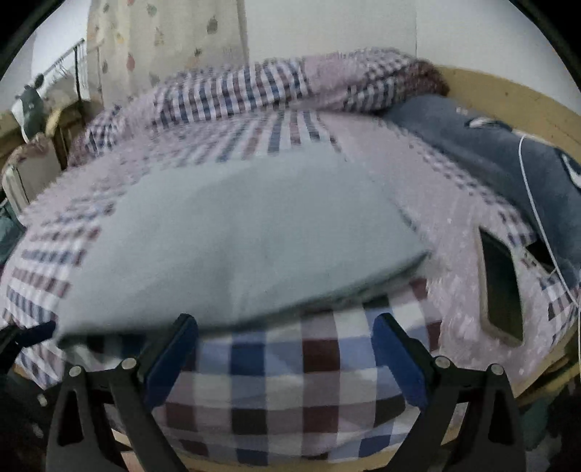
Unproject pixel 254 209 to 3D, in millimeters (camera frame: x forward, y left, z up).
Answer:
(209, 31, 40)

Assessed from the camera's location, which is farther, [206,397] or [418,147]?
[418,147]

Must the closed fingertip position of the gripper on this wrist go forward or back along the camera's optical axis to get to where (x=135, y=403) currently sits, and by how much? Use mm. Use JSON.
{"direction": "back", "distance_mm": 85}

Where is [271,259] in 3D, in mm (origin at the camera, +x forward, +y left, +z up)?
(168, 12, -6)

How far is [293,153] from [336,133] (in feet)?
1.10

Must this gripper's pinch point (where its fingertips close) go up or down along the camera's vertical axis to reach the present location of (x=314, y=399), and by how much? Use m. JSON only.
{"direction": "down", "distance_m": 0.058}

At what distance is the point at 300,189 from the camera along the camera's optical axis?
0.736ft

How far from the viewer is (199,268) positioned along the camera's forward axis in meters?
0.17

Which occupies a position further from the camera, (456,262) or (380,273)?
(456,262)

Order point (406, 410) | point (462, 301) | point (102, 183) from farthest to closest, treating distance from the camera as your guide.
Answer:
1. point (102, 183)
2. point (462, 301)
3. point (406, 410)

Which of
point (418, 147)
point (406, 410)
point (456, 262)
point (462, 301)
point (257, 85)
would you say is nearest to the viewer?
point (406, 410)

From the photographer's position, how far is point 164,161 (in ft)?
1.48

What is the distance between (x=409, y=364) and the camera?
0.07 m

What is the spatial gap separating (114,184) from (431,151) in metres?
0.86

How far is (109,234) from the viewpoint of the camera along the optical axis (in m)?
0.20

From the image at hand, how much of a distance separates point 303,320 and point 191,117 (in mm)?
934

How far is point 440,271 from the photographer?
0.617 feet

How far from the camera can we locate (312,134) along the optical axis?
0.53 m

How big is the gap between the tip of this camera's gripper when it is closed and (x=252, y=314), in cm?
2.8

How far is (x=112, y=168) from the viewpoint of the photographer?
0.50 metres

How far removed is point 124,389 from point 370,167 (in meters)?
0.46

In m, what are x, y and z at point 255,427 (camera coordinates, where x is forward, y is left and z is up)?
(0.114, 0.021, -0.114)

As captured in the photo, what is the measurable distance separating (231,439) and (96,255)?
21.9cm

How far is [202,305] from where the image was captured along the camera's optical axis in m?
0.15

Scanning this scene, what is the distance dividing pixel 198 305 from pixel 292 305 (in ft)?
0.21

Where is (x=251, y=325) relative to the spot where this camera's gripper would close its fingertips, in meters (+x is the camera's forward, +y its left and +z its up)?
(0.022, 0.026, -0.015)

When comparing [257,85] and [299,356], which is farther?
[257,85]
